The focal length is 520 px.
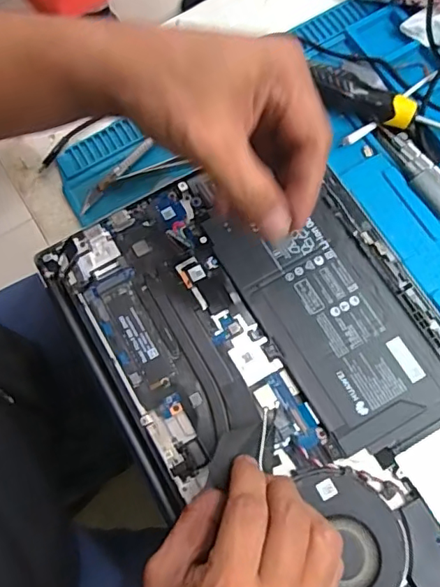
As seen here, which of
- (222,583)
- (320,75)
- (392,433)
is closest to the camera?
(222,583)

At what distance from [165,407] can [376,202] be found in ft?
0.717

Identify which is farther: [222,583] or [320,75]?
[320,75]

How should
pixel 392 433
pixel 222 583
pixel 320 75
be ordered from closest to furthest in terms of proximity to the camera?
pixel 222 583
pixel 392 433
pixel 320 75

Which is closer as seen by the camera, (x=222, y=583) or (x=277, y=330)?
(x=222, y=583)

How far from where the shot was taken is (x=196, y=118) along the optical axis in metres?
0.256

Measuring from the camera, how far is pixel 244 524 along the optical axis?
256mm

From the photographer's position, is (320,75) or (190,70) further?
(320,75)

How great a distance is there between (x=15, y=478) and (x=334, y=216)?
31.6cm

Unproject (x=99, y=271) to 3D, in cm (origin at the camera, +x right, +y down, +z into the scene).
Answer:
(-8.9, -1.6, 37.0)

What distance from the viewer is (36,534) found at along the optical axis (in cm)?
39.3

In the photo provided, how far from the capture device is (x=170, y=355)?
354mm

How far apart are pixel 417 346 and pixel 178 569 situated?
0.207m

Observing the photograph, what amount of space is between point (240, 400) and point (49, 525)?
21.8 cm

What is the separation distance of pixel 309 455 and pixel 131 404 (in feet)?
0.393

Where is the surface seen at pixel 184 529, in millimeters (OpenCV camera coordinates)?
(-22, 131, 289)

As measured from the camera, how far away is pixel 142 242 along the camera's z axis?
376 mm

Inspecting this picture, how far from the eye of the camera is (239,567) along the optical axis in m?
0.243

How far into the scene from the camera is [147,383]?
348 millimetres

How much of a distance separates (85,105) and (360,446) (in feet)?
0.901

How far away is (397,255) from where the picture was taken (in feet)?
1.270

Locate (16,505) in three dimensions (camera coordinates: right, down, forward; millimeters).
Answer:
(-155, 159, 379)

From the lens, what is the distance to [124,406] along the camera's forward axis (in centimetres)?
34.4
